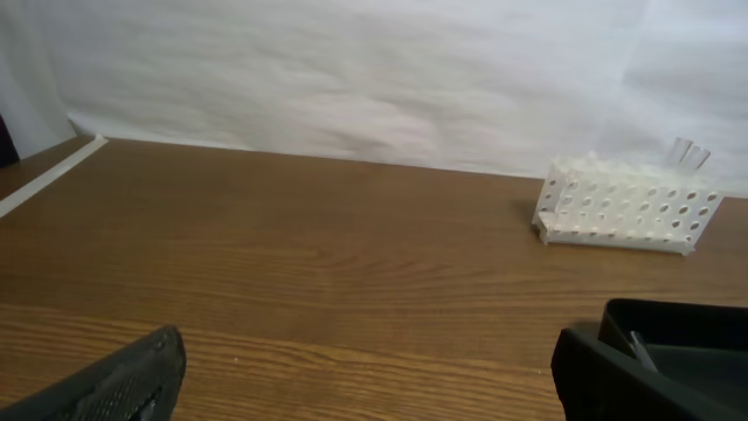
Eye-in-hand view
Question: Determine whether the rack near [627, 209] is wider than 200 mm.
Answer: no

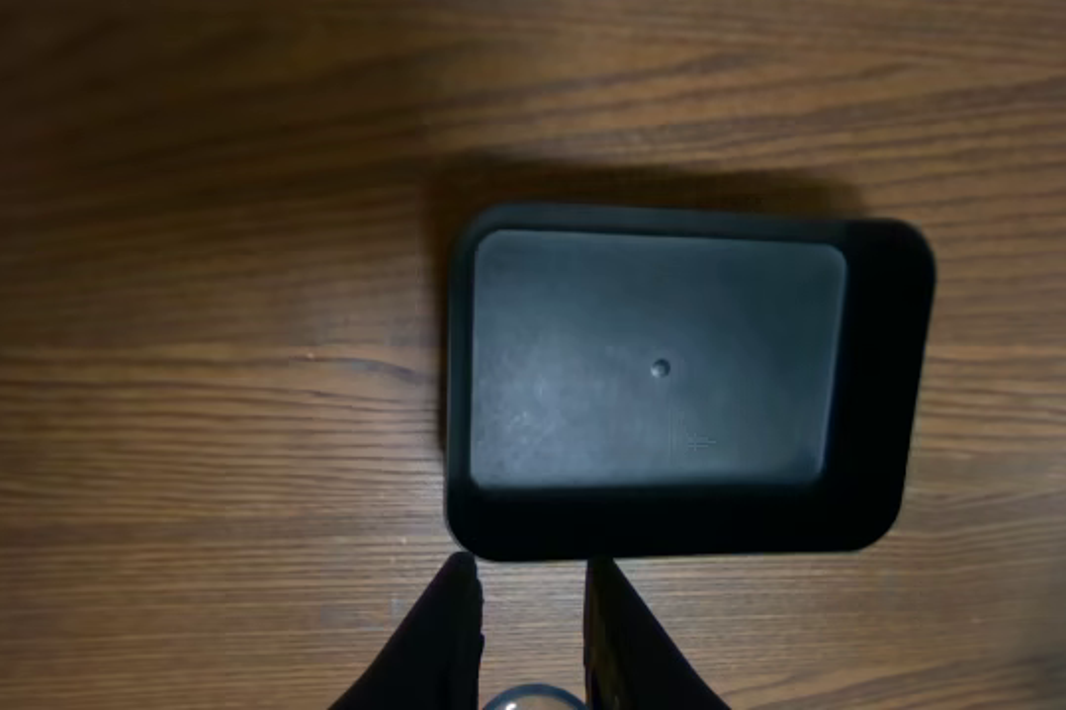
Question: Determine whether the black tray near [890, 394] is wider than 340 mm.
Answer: no

